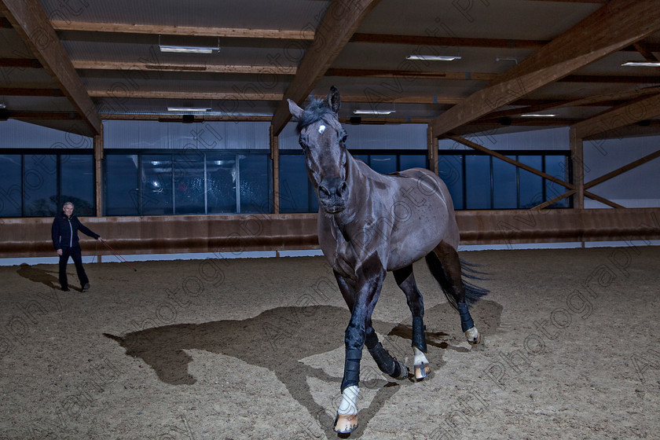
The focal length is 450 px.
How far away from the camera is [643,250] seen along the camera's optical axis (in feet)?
45.1

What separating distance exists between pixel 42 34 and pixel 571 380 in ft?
30.1

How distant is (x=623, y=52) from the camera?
10.5 meters

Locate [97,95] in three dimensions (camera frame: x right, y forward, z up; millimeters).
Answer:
(-6445, 12398, 3445)

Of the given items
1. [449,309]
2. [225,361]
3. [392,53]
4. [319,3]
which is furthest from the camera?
[392,53]

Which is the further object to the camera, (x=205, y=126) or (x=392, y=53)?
(x=205, y=126)

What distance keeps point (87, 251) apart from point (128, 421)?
1100 centimetres

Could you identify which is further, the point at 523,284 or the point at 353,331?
the point at 523,284

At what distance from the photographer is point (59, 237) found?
8.04m

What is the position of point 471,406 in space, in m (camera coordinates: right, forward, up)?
(0.94, 2.98, -1.24)

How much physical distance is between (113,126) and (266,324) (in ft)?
44.2

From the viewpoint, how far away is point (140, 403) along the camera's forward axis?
123 inches

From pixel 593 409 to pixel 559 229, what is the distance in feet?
43.2

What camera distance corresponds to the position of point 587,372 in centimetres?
353

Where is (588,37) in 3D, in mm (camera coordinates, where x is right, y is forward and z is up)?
(4873, 8461, 3449)

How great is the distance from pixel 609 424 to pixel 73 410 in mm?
3409

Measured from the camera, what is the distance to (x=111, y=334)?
16.5 ft

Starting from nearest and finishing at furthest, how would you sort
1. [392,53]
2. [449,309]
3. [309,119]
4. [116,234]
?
[309,119], [449,309], [392,53], [116,234]

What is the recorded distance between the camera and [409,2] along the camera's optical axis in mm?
8141

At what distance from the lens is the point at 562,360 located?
12.6 feet

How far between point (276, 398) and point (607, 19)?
8546 mm

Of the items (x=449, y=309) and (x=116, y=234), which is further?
(x=116, y=234)

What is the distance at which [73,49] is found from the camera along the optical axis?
9.80 meters
